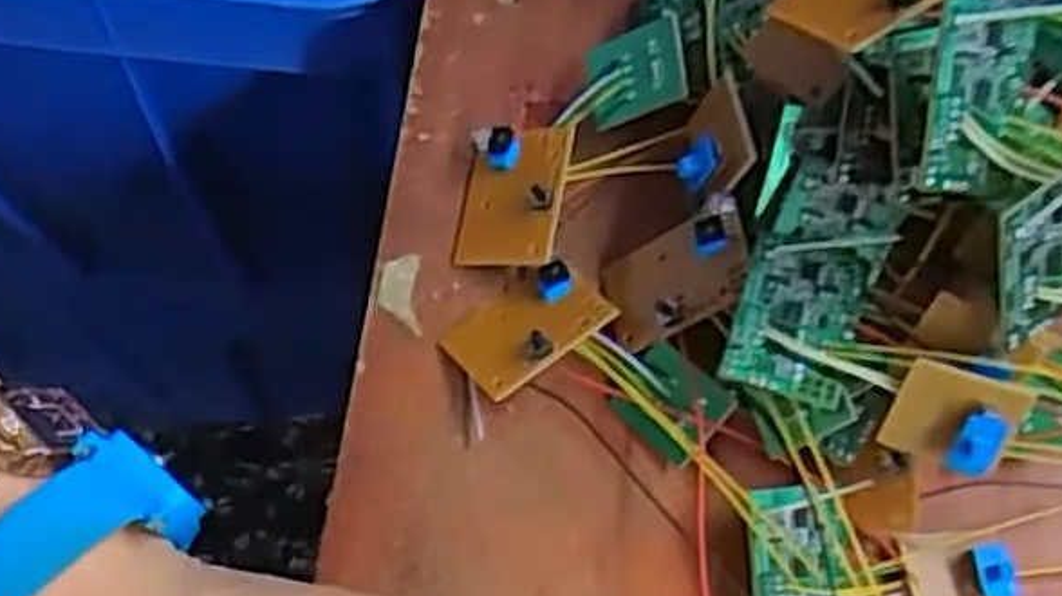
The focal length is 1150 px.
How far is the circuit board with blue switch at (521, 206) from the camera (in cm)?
34.5
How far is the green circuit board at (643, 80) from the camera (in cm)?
34.6
